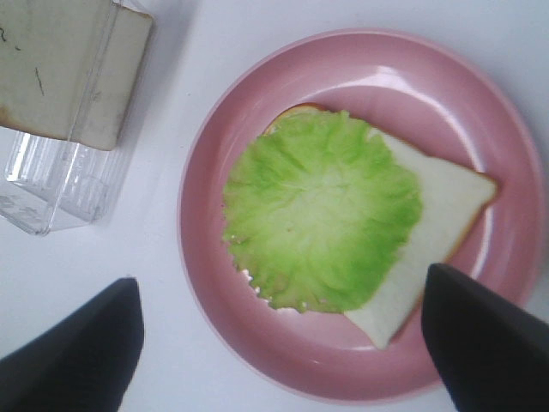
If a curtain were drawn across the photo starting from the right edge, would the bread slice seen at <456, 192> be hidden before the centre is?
yes
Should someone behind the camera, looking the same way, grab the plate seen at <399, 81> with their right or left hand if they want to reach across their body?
left
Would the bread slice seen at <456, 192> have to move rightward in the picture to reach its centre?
no
